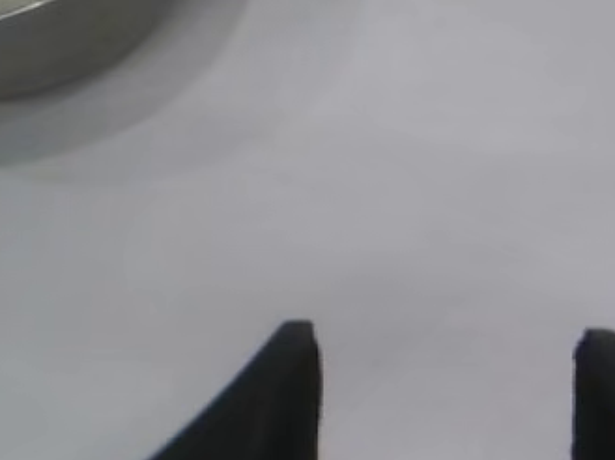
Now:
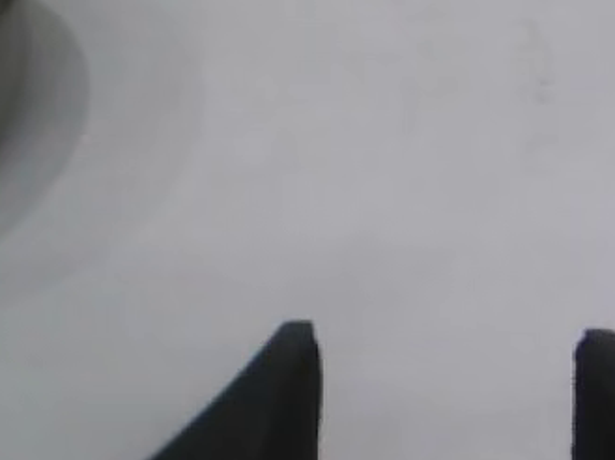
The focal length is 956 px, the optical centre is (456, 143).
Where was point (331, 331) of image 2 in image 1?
[456, 273]
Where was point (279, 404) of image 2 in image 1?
on the gripper
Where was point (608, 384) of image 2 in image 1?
on the gripper
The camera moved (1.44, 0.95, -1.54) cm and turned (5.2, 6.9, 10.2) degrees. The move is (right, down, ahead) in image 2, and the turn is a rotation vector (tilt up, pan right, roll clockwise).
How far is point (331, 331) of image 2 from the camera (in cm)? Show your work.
Same point in image 1: (456, 273)
Lens distortion: small
Without the rotation = (456, 273) rotated by (-5.2, -6.9, -10.2) degrees = (371, 372)
Shift in y = 372 - 331 = 41 px
Pixels from centre = 372 - 143 = 229 px
Depth = (focal length * move down - pixels from centre * move ahead) / shift = (956 * 0.95 - 229 * (-1.54)) / 41 = (908.2 - (-352.66)) / 41 = 1260.86 / 41 = 30.8 cm
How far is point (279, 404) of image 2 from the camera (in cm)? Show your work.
Same point in image 1: it moves with the camera, so can't triangulate
Depth ~ 9.7 cm
